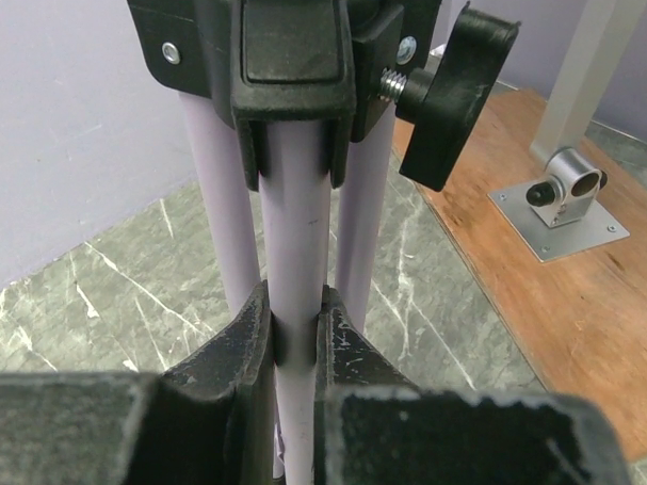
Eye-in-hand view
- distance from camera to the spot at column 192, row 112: 115 mm.
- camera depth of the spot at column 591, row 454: 33 mm.
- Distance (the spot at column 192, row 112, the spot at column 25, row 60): 350 mm.
